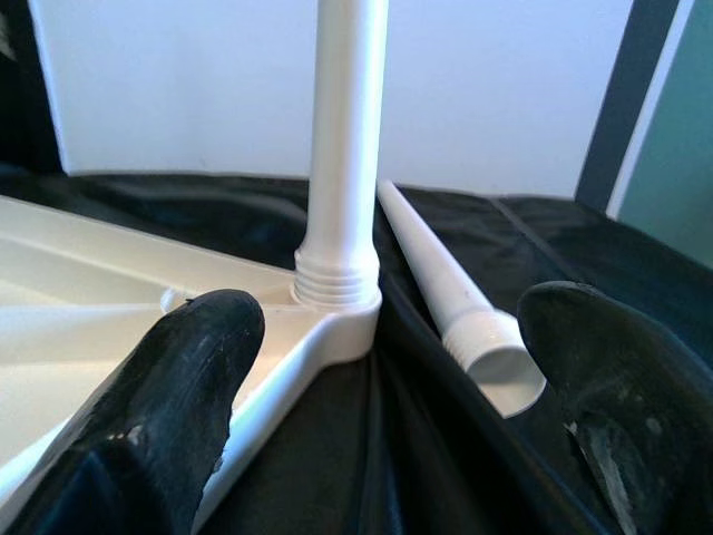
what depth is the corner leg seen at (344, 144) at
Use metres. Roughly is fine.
0.21 metres
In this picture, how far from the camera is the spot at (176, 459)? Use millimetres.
62 millimetres
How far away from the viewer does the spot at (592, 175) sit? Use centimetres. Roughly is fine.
68 centimetres
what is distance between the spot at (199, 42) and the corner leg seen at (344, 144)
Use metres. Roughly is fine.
0.45 metres
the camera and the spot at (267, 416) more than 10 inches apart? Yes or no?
No
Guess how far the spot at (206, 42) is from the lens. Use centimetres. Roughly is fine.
56 centimetres
